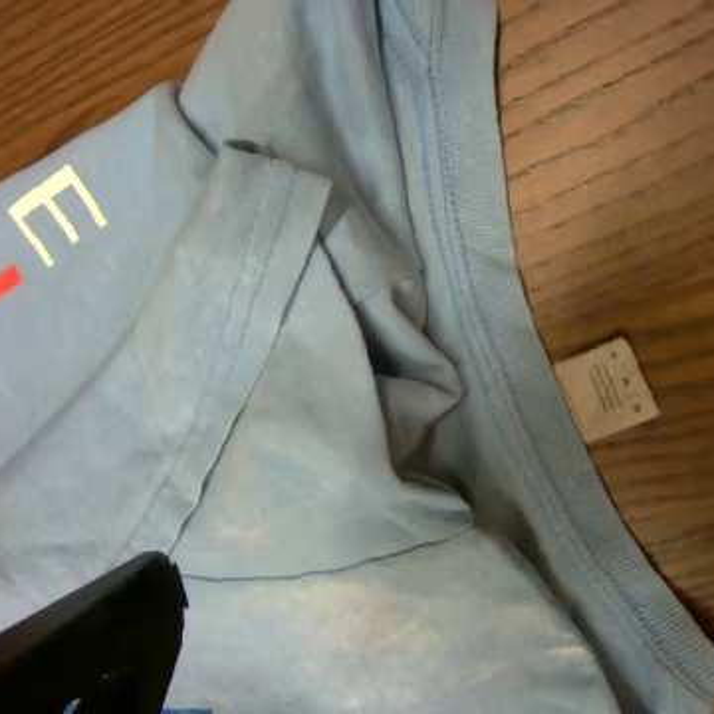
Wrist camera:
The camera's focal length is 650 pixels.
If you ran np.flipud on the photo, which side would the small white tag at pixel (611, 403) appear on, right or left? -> right
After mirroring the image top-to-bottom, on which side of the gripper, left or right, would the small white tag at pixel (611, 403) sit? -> right
